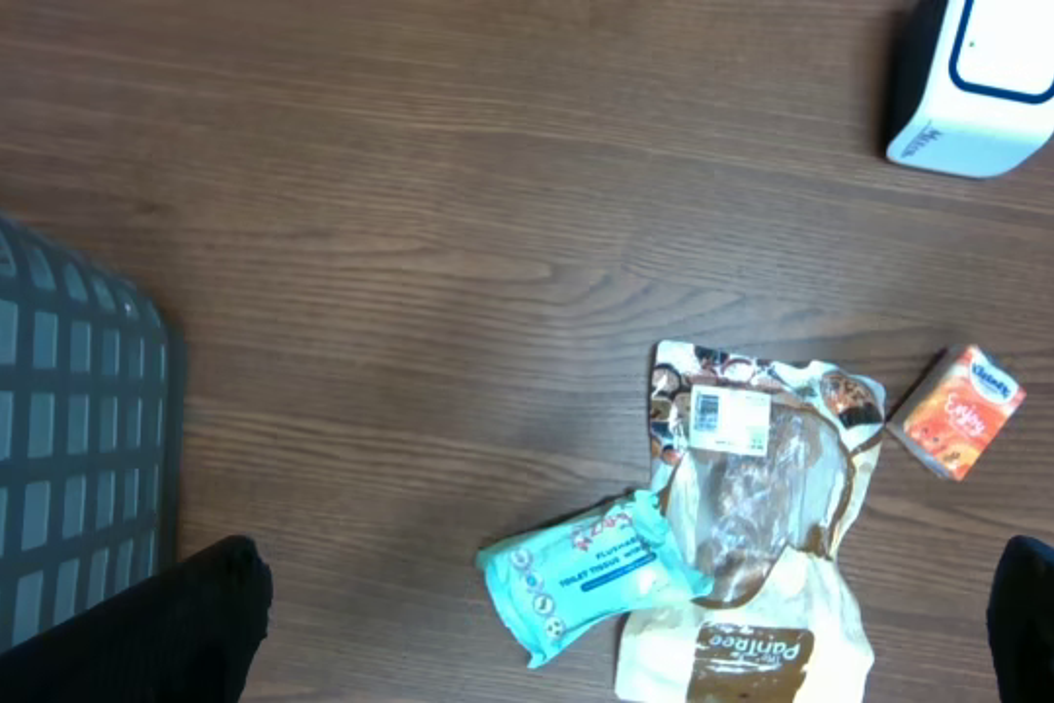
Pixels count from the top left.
Grasp planning: width of the orange box? Give it in inches.
Looks like 2.1in.
need width of the white barcode label
Give it in inches.
Somewhere near 1.9in.
I need the length of the orange box. Give it in inches.
It's 3.1in long.
How far is the white boxy barcode scanner at (986, 59) from the orange box at (965, 401)? Give it in inches.
Roughly 8.3in.
What distance separates the white boxy barcode scanner from the camera? Give it in inches.
Close to 15.0in.
